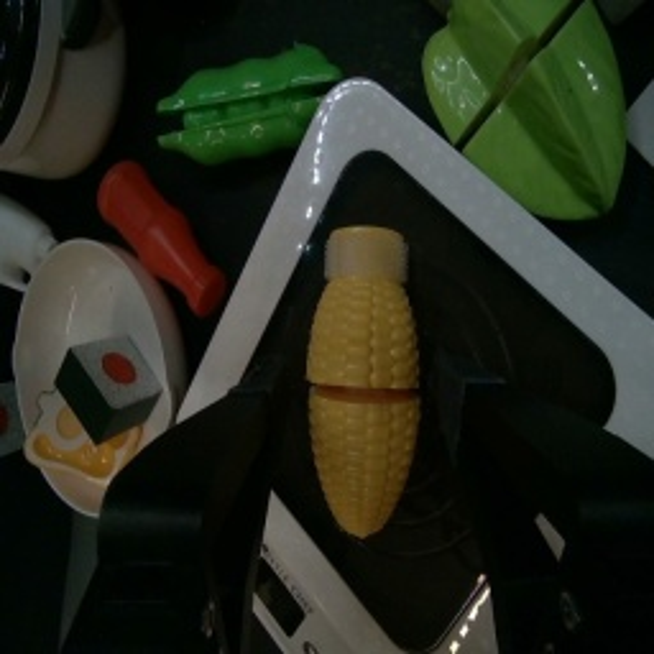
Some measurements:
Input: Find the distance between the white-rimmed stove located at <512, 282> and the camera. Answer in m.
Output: approximately 0.13 m
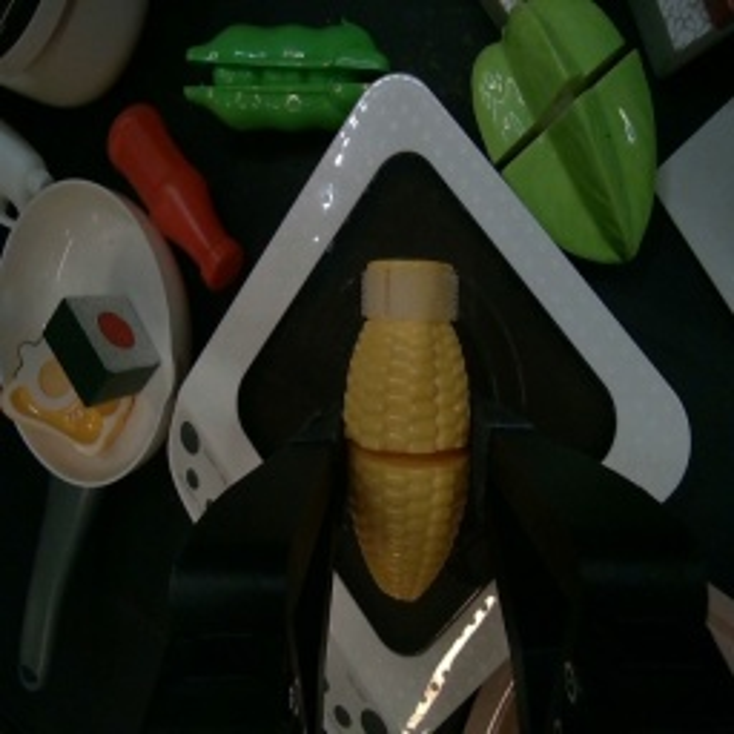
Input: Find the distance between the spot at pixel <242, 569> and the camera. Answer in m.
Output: approximately 0.07 m
